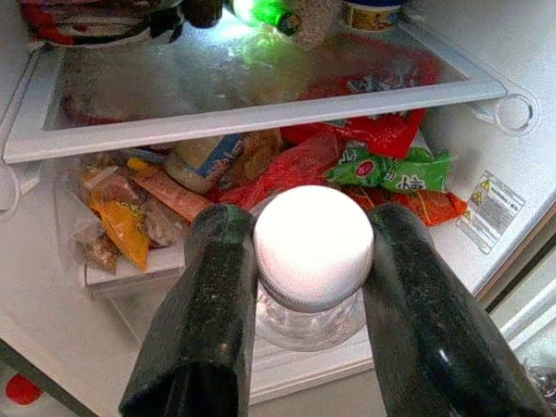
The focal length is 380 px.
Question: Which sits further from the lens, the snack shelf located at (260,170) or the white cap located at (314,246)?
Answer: The snack shelf

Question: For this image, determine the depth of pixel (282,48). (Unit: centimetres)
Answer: 57.3 cm

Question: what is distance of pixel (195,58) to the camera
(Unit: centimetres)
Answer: 54.5 cm

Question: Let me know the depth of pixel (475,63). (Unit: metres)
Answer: 0.489 m

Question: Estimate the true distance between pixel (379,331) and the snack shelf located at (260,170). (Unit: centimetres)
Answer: 47.0 cm

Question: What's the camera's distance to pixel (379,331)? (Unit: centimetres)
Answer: 8.2 cm

